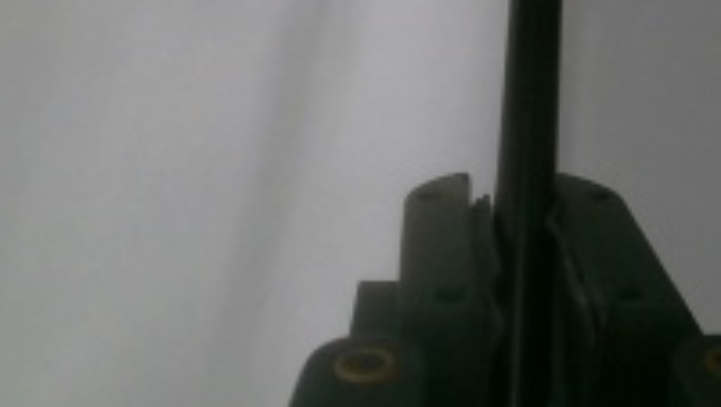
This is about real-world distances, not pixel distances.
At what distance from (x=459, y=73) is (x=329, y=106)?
30mm

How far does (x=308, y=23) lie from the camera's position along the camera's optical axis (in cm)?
17.7

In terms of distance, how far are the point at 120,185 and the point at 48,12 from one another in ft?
0.143

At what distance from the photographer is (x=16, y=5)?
0.583 ft

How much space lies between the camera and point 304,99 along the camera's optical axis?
0.565 feet

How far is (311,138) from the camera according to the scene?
0.170 meters

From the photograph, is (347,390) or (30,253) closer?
(347,390)

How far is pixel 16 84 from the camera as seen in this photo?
17.3 cm

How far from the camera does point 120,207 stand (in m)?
0.166

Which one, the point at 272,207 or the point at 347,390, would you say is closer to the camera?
the point at 347,390

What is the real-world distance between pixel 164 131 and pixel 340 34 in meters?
0.044

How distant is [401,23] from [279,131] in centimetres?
3.7

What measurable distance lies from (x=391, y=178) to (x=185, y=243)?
44 mm

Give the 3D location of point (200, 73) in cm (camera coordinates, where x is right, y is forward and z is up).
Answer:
(-3.4, 17.4, 2.8)

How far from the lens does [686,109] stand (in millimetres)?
171

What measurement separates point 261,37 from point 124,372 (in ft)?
0.250

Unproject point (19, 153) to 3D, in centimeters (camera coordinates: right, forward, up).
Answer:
(-7.0, 16.9, 1.1)

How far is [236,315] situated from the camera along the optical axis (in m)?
0.160

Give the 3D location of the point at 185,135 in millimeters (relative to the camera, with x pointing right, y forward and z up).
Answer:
(-37, 170, 15)

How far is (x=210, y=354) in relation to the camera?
0.158 m
